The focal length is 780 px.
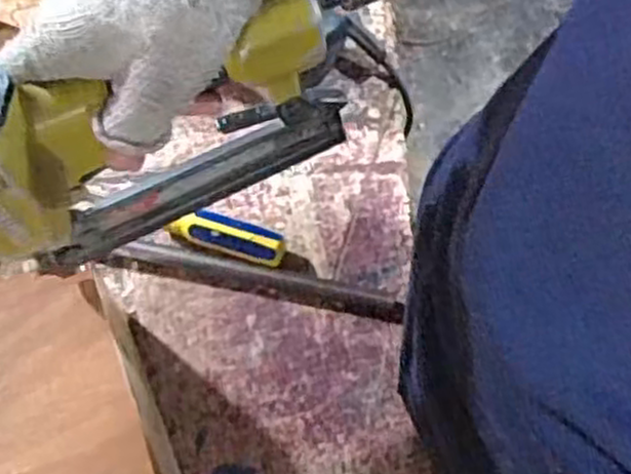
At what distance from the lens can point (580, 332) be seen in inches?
12.49

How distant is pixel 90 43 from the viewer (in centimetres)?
33.7

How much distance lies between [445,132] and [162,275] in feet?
3.19

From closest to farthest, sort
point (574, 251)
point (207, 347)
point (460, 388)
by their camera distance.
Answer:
point (574, 251), point (460, 388), point (207, 347)

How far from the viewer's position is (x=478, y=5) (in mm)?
1592

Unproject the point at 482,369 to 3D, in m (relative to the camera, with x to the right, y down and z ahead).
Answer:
(0.082, 0.064, 0.385)

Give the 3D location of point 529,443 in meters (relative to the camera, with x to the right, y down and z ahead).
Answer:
(0.098, 0.094, 0.364)

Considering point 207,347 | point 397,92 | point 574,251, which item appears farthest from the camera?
point 397,92

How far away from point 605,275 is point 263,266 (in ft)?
1.11

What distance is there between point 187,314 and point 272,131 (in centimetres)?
20.2

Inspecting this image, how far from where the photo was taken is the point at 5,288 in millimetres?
488

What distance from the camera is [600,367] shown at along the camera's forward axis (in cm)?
31.3

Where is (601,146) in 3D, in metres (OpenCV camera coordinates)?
(0.109, -0.035, 0.290)

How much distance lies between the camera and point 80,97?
364 millimetres

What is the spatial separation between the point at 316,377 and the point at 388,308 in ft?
0.24

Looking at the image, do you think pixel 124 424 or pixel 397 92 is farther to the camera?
pixel 397 92

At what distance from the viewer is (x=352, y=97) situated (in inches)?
26.44

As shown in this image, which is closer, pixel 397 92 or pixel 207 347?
pixel 207 347

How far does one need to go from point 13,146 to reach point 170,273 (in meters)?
0.28

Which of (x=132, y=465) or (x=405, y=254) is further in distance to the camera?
(x=405, y=254)

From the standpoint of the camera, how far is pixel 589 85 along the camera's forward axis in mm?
286

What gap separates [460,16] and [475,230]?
1328mm

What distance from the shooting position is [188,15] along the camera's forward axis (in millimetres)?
323
